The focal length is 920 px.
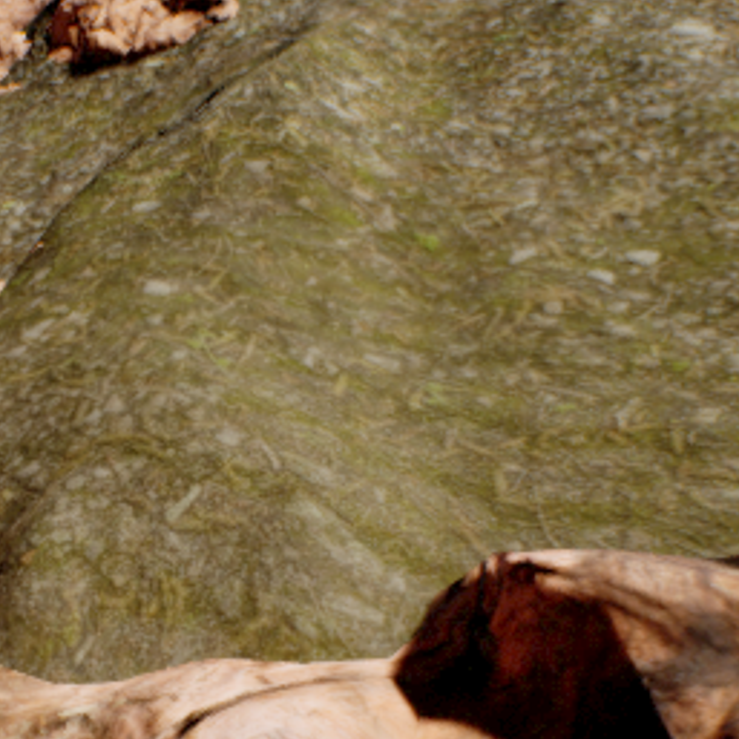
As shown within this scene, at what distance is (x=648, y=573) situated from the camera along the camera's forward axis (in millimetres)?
13854

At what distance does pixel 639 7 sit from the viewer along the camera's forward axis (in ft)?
163

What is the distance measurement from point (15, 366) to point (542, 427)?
47.0 ft

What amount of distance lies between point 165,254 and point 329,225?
5.96m

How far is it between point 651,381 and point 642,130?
16.4 m

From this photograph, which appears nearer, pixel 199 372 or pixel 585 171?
pixel 199 372

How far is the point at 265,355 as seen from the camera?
25.1m

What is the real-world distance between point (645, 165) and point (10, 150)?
1631 inches

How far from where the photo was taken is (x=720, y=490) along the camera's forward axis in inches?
805

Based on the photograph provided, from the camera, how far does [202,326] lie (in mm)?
26002

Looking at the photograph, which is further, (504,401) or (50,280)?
(50,280)

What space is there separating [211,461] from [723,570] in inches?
395

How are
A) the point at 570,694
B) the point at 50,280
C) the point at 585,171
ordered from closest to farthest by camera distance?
the point at 570,694
the point at 50,280
the point at 585,171

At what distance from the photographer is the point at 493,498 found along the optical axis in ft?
68.3

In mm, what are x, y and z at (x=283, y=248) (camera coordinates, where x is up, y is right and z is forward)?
(3860, -3051, 31463)

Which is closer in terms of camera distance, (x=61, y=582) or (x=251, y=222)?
(x=61, y=582)

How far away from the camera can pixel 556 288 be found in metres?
30.0

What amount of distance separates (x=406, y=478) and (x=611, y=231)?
15.4 m

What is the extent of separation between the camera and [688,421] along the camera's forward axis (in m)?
23.0

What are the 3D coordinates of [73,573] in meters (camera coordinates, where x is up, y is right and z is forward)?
(-4.03, -5.87, 17.25)

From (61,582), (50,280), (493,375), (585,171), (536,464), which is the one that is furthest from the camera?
(585,171)

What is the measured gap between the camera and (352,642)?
1615 centimetres

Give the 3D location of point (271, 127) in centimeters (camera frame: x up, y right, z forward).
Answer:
(957, -429, 3930)
